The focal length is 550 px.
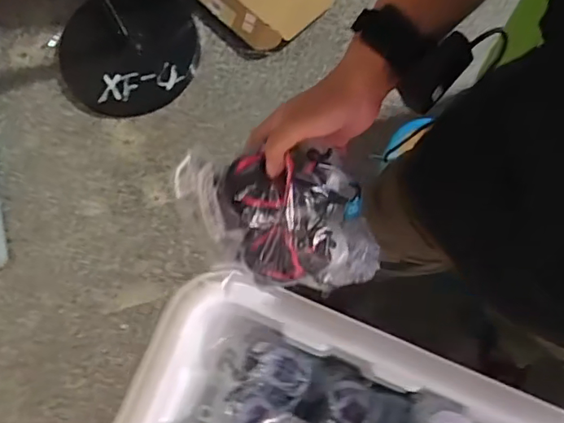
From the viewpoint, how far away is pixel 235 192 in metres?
0.521

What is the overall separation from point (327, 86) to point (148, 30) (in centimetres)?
137.6

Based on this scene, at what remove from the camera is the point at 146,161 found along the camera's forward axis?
1637mm

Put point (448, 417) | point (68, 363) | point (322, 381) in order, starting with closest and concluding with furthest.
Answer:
point (448, 417), point (322, 381), point (68, 363)

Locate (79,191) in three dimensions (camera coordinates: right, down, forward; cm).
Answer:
(-59.4, -5.8, 160.6)

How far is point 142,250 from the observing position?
1.555 metres

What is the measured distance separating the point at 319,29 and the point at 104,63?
2.231 feet

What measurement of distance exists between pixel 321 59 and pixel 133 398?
1.214 m

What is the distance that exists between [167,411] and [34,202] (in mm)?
1000

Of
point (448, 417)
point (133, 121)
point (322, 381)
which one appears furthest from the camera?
point (133, 121)

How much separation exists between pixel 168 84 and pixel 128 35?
7.86 inches

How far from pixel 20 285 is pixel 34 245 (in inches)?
4.71

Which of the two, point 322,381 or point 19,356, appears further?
point 19,356

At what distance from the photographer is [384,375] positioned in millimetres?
800

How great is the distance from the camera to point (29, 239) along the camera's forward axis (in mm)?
1566

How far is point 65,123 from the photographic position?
167.1cm

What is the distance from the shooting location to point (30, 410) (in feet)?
4.771

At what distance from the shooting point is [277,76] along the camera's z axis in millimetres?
1700

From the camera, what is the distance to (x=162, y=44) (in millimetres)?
1729

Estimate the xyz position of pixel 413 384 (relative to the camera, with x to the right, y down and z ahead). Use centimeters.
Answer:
(19.0, 25.0, 79.0)

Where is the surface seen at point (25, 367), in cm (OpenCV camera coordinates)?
(-69.5, 42.2, 148.5)

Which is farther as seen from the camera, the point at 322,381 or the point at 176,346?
the point at 322,381

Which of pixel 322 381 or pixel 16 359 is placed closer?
pixel 322 381
